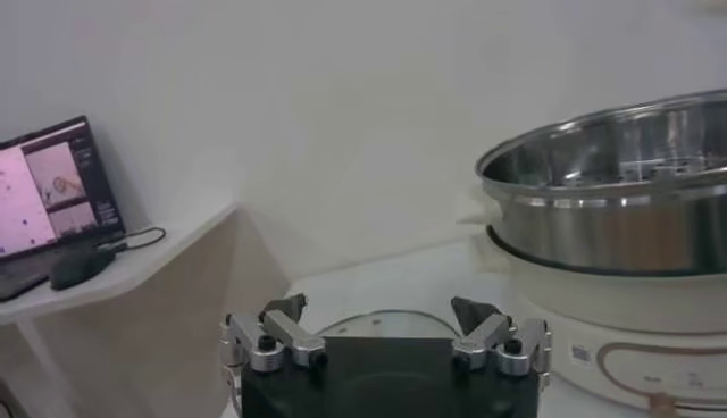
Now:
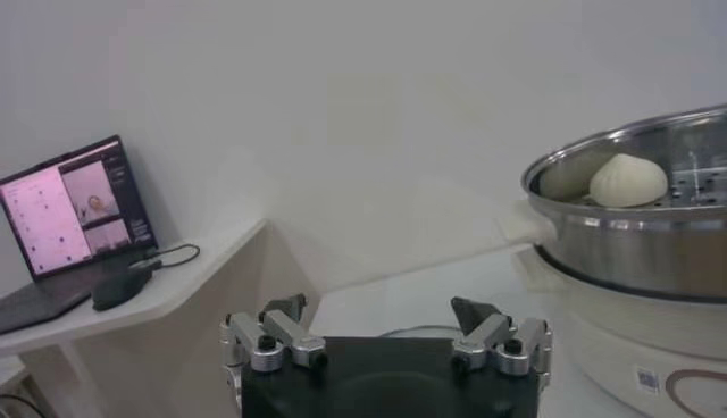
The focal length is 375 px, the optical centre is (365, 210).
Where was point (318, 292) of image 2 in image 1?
[289, 278]
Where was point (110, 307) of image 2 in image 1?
[68, 286]
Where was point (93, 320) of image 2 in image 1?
[50, 299]
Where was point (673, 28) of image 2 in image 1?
[631, 27]
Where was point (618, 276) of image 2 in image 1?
[554, 254]
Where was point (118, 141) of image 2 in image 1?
[85, 122]
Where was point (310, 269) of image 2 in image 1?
[280, 256]
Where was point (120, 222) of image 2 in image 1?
[87, 205]
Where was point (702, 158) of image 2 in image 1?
[645, 150]
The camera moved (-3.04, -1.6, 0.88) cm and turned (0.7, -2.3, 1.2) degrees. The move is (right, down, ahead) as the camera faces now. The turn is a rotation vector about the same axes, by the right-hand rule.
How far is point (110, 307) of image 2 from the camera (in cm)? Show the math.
In image 1: (68, 286)
Lens distortion: small
With the camera's turn undone = (68, 286) rotated by (-0.7, 2.3, -1.2) degrees = (93, 294)
Disparity in x = 93 − 110 = -17 px
Pixels from centre = 93 − 365 = -272 px
Depth = (focal length × move right − pixels from centre × move ahead) ÷ disparity = (375 × (-3.04) − (-272) × 0.88) ÷ (-17) = (-1140 − (-239.36)) ÷ (-17) = -900.64 ÷ (-17) = 53.0 cm
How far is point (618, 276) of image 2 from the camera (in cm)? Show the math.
In image 1: (554, 254)
Lens distortion: small
With the camera's turn undone = (554, 254) rotated by (-0.7, 2.3, -1.2) degrees = (575, 255)
Disparity in x = 575 − 618 = -43 px
Pixels from centre = 575 − 365 = 210 px
Depth = (focal length × move right − pixels from centre × move ahead) ÷ disparity = (375 × (-3.04) − 210 × 0.88) ÷ (-43) = (-1140 − 184.8) ÷ (-43) = -1324.8 ÷ (-43) = 30.8 cm
